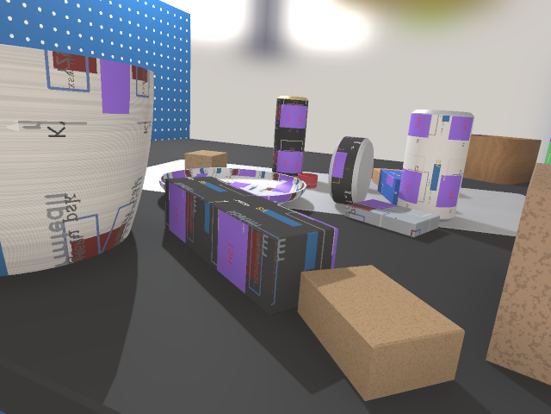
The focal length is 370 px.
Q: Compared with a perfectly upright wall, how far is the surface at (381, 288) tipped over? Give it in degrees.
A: 90 degrees.
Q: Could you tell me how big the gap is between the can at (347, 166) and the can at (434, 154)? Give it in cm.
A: 4.1 cm.
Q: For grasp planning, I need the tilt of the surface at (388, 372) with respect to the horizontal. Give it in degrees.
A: 90 degrees.
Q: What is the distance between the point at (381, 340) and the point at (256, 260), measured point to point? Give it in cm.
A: 8.7 cm.
